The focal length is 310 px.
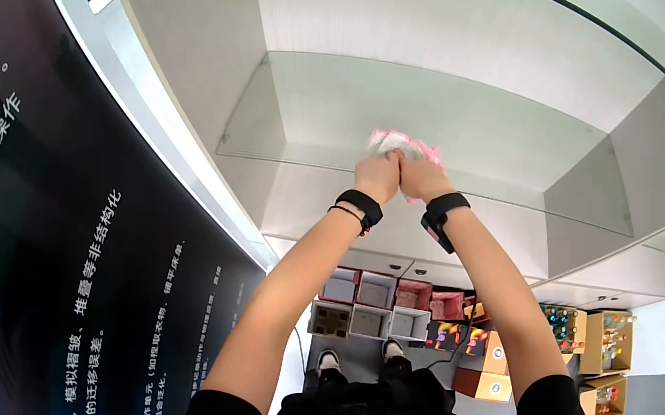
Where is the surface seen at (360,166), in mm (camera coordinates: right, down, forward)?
(42, -63, 462)

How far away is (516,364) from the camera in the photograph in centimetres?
23.1

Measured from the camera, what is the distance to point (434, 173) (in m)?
0.417

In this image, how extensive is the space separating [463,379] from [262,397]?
1.307 metres

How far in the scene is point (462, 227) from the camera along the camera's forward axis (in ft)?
1.132

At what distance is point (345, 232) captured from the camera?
1.185 ft

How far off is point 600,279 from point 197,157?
4.229 ft

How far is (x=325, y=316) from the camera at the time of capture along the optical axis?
1330 millimetres

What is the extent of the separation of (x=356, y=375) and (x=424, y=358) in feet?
1.056

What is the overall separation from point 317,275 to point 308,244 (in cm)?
3.7

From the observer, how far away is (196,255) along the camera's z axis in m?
0.588

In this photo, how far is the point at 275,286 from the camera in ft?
0.964

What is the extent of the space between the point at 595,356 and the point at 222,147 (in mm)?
1941

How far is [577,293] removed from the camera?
1.074 meters

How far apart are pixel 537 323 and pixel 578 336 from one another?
157.3 cm

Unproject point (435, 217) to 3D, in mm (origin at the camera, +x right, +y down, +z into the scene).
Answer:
(126, 11, 364)

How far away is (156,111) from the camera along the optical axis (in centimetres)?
37.1

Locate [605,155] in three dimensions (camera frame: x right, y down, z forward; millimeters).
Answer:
(795, -182, 633)
